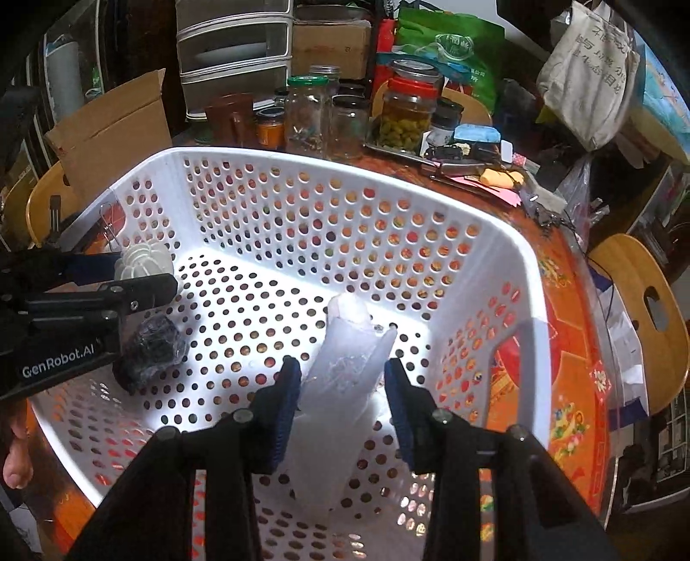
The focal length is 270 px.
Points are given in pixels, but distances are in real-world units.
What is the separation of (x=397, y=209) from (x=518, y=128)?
3.080 feet

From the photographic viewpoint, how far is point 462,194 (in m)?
0.38

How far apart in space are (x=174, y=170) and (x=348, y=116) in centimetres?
27.3

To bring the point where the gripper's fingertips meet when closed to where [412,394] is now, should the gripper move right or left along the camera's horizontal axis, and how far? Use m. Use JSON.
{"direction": "right", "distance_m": 0.025}

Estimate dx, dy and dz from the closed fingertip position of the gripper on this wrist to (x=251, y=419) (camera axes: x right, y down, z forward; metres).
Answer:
(-0.029, 0.002, -0.056)

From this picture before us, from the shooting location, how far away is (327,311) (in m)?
0.23

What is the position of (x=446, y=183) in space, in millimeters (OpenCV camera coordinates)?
(172, -186, 385)

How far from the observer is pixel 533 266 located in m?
0.12

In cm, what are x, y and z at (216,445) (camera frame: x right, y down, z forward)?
(-3.5, 4.2, 6.0)

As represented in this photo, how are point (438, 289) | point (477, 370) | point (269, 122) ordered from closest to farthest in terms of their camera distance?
point (477, 370) < point (438, 289) < point (269, 122)

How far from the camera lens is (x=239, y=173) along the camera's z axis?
18.1cm

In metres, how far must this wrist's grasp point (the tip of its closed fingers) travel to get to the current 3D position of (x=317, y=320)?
0.09

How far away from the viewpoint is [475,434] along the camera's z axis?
0.217 feet

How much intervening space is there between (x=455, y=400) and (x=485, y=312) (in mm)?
58

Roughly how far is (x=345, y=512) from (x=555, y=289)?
36.3 centimetres

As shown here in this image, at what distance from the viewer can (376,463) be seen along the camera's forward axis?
0.515 feet

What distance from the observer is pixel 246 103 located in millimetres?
316

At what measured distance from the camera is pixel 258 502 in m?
0.13

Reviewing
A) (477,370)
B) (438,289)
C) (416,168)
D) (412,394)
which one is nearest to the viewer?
(412,394)

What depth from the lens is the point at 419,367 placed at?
0.20m

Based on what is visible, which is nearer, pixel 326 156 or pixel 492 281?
pixel 492 281

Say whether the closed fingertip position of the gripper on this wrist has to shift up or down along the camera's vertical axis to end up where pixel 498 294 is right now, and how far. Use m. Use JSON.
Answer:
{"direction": "up", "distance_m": 0.038}

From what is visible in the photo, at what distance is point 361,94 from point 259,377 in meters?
0.51

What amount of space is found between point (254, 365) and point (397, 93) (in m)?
0.44

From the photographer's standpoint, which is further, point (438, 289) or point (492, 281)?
point (438, 289)

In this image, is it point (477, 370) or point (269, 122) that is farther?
point (269, 122)

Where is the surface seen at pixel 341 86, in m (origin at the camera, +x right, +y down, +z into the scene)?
(0.000, -0.403, 0.391)
